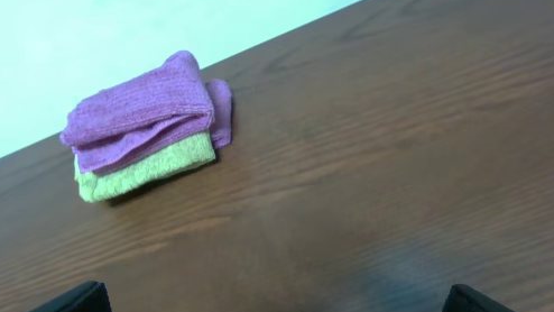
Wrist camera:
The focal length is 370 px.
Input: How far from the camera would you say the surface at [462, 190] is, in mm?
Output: 272
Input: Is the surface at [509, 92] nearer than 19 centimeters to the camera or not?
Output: no
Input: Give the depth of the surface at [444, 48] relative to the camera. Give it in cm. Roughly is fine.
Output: 42
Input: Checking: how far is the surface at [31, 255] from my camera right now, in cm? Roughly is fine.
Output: 39
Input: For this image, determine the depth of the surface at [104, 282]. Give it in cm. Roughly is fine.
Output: 32
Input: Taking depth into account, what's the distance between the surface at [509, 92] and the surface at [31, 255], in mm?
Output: 507
